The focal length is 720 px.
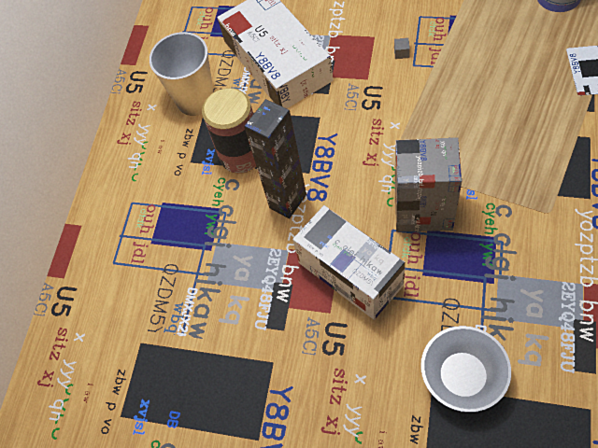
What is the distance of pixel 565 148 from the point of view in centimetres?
100.0

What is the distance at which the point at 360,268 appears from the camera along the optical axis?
0.871 meters

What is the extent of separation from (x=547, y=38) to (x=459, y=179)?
0.377 m

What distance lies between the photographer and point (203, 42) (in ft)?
3.353

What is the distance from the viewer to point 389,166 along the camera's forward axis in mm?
1019

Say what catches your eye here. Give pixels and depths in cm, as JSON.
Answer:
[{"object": "cup", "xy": [180, 63], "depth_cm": 107.8}, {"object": "box", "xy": [427, 184], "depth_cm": 85.6}]

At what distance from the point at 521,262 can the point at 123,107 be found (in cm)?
63.5

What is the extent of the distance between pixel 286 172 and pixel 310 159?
5.36 inches

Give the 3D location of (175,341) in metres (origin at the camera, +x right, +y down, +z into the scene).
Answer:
(-0.162, 0.154, 0.935)

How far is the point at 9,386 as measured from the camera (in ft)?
3.052

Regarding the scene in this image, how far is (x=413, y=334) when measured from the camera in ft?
2.970

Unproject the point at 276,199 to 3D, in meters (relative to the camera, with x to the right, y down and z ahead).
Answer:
(-0.031, -0.033, 0.964)

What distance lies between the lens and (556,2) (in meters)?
1.092

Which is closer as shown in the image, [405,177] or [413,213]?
[405,177]

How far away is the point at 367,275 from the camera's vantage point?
866 millimetres

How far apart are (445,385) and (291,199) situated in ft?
1.016
